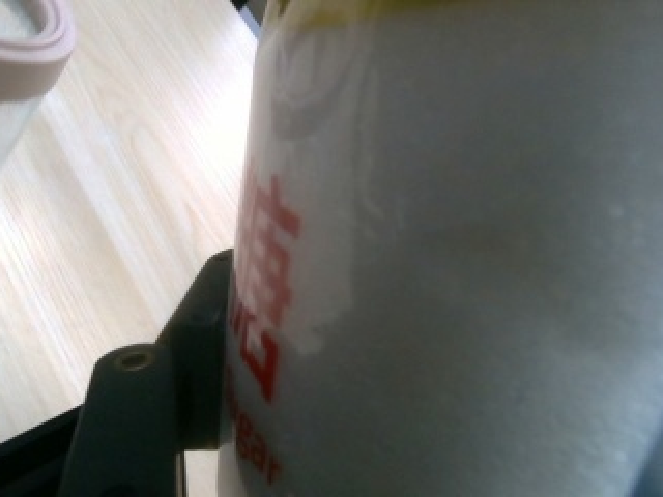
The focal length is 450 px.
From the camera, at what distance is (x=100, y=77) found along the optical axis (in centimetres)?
30.4

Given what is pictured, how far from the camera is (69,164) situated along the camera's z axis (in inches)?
9.31

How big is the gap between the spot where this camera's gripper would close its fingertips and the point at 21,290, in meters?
0.146

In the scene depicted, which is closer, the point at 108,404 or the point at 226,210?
the point at 108,404

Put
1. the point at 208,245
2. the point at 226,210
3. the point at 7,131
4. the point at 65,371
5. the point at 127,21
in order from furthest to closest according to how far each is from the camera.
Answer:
the point at 127,21 > the point at 226,210 > the point at 208,245 > the point at 65,371 > the point at 7,131

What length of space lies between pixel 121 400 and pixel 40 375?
0.128 metres

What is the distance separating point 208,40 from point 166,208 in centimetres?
29.8

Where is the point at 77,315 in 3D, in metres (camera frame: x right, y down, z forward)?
(-0.110, 0.029, 0.189)

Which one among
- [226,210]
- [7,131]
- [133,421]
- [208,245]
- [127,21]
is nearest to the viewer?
[133,421]

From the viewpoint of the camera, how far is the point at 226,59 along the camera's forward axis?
497mm

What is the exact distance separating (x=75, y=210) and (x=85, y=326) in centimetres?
6.6

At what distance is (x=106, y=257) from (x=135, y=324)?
38 millimetres

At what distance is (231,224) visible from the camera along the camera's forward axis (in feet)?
1.033

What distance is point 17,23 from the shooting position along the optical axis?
131 millimetres

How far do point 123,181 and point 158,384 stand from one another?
0.221 metres

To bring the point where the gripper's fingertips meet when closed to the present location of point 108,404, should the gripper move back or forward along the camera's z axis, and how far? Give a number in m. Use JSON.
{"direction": "back", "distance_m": 0.047}

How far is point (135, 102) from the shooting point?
0.317 m

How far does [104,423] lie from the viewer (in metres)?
0.062

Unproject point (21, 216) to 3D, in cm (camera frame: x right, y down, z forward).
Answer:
(-14.0, -1.5, 19.7)

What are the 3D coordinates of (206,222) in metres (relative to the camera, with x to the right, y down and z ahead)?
(-0.083, -0.017, 0.295)

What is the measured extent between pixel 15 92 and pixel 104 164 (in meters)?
0.133

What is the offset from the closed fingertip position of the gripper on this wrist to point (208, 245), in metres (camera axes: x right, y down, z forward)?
(-0.082, -0.008, 0.171)

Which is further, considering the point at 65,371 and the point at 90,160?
the point at 90,160

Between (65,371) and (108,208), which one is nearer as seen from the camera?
(65,371)

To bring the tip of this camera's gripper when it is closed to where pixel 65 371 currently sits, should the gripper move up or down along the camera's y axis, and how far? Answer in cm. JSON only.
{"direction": "down", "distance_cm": 4.2}

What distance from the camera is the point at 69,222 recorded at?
0.214m

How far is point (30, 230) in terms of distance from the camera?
196 mm
